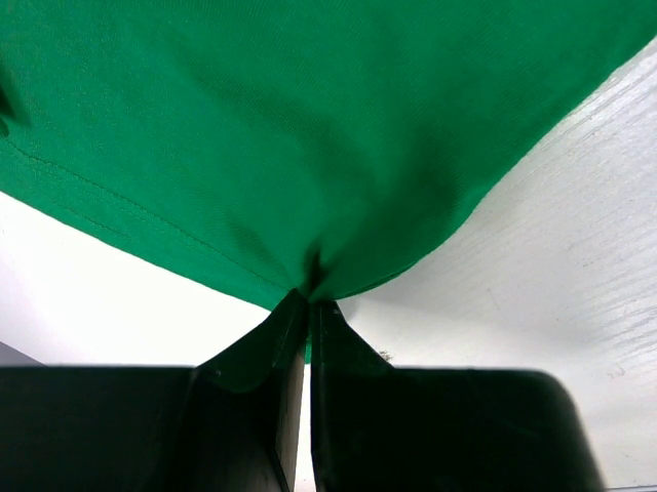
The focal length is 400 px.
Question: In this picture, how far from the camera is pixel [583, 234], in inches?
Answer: 4.3 in.

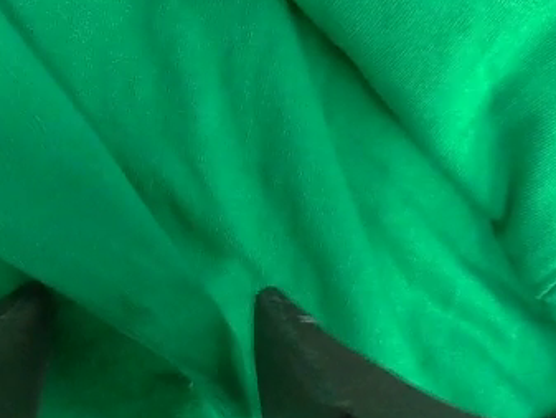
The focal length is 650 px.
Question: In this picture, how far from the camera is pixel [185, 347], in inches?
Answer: 5.7 in.

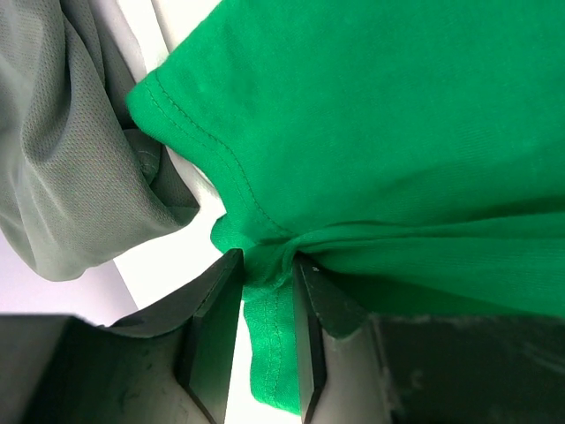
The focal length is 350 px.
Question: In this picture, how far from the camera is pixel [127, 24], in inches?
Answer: 5.6 in.

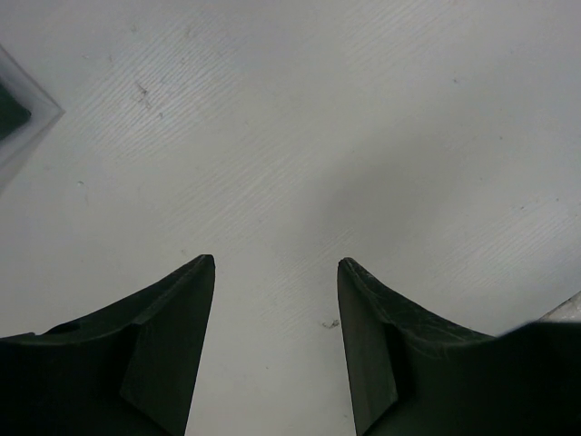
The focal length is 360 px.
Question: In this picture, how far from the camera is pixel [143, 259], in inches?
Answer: 12.7 in.

